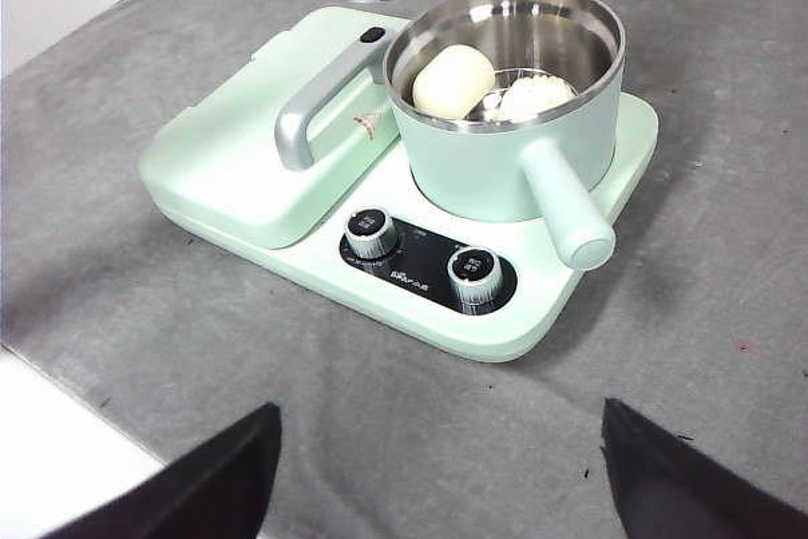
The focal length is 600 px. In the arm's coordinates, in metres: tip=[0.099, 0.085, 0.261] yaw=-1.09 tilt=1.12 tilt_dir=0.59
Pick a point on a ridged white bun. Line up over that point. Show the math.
Ridged white bun: at (537, 95)
Going straight down, the gripper lands: below the image
Offset right in the image ≈ 0.039 m
Offset up in the image ≈ 0.293 m
Image right, in the arm's axes = (cos(yaw), sin(yaw)) = (cos(-1.09), sin(-1.09)) = (0.462, -0.887)
Image up, in the arm's axes = (-sin(yaw), cos(yaw)) = (0.887, 0.462)
Move = offset right × image right + offset up × image up = 0.039 × (0.462, -0.887) + 0.293 × (0.887, 0.462) = (0.278, 0.101) m
Goal = tip + move = (0.099, 0.085) + (0.278, 0.101) = (0.377, 0.186) m
Length of the move = √(0.278² + 0.101²) = 0.296 m
Lined up before moving (within 0.02 m)? 0.296 ≥ 0.02, so no
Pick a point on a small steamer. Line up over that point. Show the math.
Small steamer: at (503, 158)
Going straight down, the gripper lands: below the image
Offset right in the image ≈ 0.013 m
Offset up in the image ≈ 0.240 m
Image right, in the arm's axes = (cos(yaw), sin(yaw)) = (cos(-1.09), sin(-1.09)) = (0.462, -0.887)
Image up, in the arm's axes = (-sin(yaw), cos(yaw)) = (0.887, 0.462)
Move = offset right × image right + offset up × image up = 0.013 × (0.462, -0.887) + 0.240 × (0.887, 0.462) = (0.219, 0.099) m
Goal = tip + move = (0.099, 0.085) + (0.219, 0.099) = (0.318, 0.184) m
Length of the move = √(0.219² + 0.099²) = 0.240 m
Lined up before moving (within 0.02 m)? 0.240 ≥ 0.02, so no
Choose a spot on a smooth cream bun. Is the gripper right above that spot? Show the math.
Smooth cream bun: at (454, 82)
Going straight down, the gripper lands: below the image
Offset right in the image ≈ -0.015 m
Offset up in the image ≈ 0.320 m
Image right, in the arm's axes = (cos(yaw), sin(yaw)) = (cos(-1.09), sin(-1.09)) = (0.462, -0.887)
Image up, in the arm's axes = (-sin(yaw), cos(yaw)) = (0.887, 0.462)
Move = offset right × image right + offset up × image up = -0.015 × (0.462, -0.887) + 0.320 × (0.887, 0.462) = (0.277, 0.161) m
Goal = tip + move = (0.099, 0.085) + (0.277, 0.161) = (0.376, 0.246) m
Length of the move = √(0.277² + 0.161²) = 0.320 m
Lined up (within 0.02 m)? 0.320 ≥ 0.02, so no
